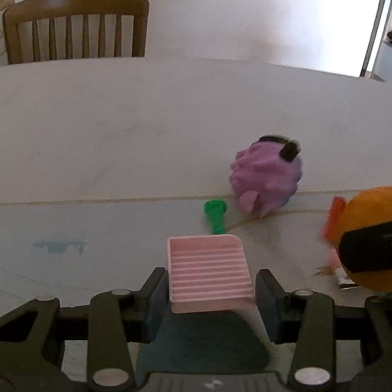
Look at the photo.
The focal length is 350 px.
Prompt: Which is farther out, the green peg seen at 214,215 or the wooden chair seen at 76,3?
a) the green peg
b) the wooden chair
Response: b) the wooden chair

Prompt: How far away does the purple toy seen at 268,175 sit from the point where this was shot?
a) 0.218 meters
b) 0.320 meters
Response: a) 0.218 meters

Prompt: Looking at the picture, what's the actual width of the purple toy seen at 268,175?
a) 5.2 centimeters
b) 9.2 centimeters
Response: a) 5.2 centimeters

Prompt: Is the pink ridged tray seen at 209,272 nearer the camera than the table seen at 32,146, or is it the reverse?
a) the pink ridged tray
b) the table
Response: a) the pink ridged tray

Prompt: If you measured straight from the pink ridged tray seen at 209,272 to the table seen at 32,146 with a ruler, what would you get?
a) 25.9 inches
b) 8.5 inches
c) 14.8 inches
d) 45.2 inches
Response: b) 8.5 inches

